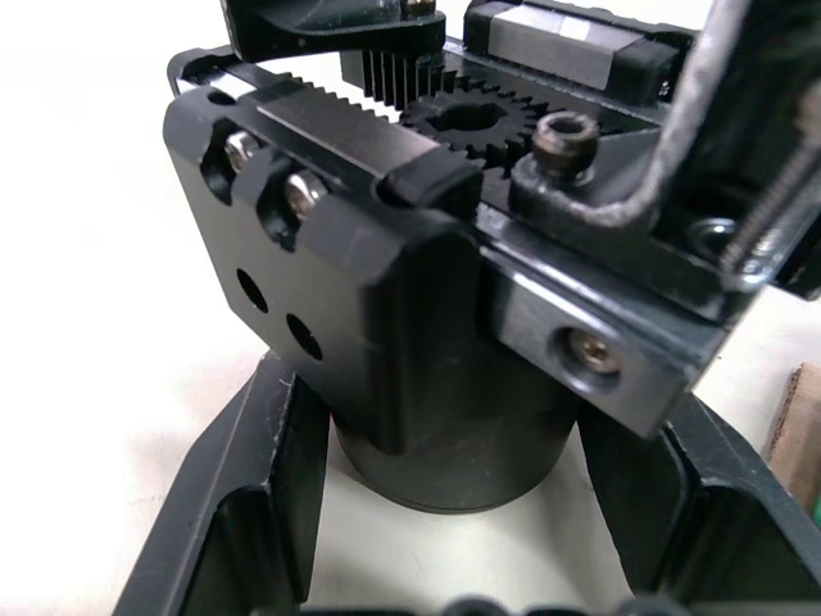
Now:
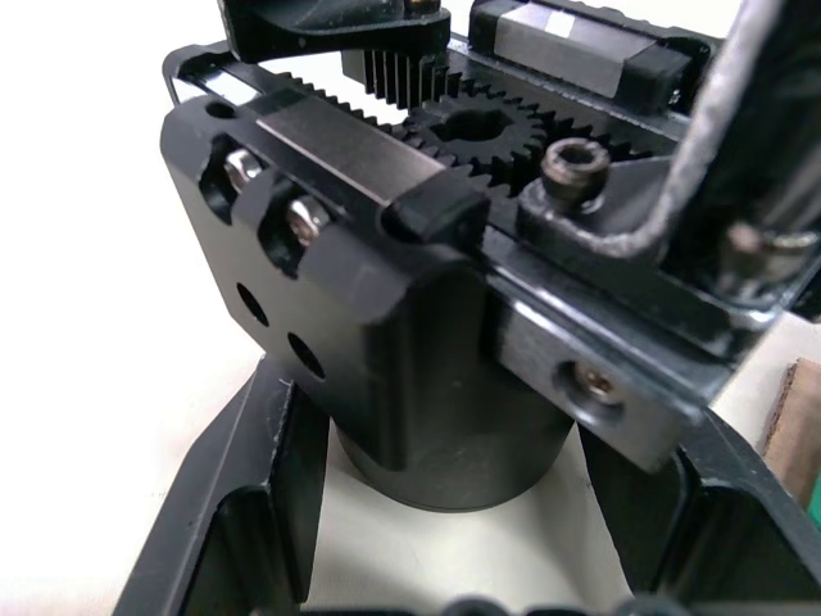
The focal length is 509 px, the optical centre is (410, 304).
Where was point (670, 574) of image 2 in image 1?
on the gripper
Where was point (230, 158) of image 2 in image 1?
[230, 140]
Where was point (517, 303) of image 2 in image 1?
[511, 272]
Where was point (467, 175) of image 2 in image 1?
[462, 157]
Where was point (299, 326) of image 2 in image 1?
[297, 305]
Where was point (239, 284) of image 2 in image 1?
[239, 269]
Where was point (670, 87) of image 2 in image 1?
[659, 78]
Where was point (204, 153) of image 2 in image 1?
[205, 136]
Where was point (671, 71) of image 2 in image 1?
[659, 61]
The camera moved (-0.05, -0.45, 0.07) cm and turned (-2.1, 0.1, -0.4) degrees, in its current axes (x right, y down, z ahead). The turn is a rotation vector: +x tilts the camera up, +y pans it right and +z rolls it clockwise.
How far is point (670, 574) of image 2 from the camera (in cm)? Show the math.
Match in image 1: it moves with the camera, so can't triangulate
Depth ≈ 6.5 cm
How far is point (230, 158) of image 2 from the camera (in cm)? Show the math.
Match in image 1: (230, 140)
Lens distortion: small
Corrected for the turn = (230, 140) rotated by (2.1, -0.1, 0.4) degrees = (228, 118)
Shift in y = 118 - 158 = -40 px
Pixels from centre = 118 - 304 = -186 px
Depth = (focal length · move down - pixels from centre · move ahead) / shift = (509 · (-0.45) - (-186) · 0.07) / (-40) = (-229.05 - (-13.02)) / (-40) = -216.03 / (-40) = 5.4 cm
